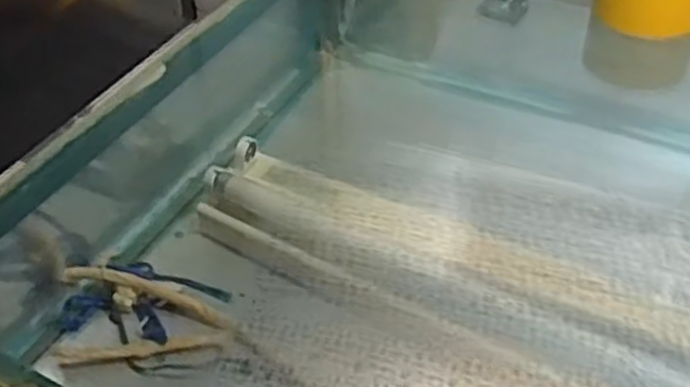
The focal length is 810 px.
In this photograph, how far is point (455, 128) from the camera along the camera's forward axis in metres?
1.046

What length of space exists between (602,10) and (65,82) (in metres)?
0.711

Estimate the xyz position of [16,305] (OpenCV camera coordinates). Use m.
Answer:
(-0.302, 0.103, 0.722)

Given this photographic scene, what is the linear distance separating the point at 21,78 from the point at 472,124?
62.5 cm

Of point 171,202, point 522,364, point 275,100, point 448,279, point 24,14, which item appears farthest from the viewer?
point 24,14

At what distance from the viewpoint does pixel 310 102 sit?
106.4 cm

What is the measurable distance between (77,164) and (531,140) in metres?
0.588

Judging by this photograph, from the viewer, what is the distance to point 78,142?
648 millimetres

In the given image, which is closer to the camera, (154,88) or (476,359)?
(476,359)

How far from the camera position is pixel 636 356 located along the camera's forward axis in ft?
1.553

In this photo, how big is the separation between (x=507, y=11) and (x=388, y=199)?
37.4 cm

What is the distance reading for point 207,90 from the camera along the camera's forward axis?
1026 millimetres

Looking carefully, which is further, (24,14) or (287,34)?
(24,14)

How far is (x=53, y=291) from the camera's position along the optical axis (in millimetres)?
721

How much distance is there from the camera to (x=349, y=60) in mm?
1028

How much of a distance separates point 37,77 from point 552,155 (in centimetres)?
70.2

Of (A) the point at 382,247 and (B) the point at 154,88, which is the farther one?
(B) the point at 154,88

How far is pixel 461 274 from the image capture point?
1.705 feet

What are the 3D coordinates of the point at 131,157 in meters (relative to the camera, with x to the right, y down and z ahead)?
(-0.220, -0.037, 0.817)

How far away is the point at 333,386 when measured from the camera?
457mm

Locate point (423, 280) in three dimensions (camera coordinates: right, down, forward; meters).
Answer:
(0.050, 0.055, 0.517)

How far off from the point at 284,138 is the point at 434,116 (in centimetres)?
19.5

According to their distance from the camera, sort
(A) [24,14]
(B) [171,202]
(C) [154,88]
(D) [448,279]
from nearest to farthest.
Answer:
(D) [448,279]
(C) [154,88]
(B) [171,202]
(A) [24,14]
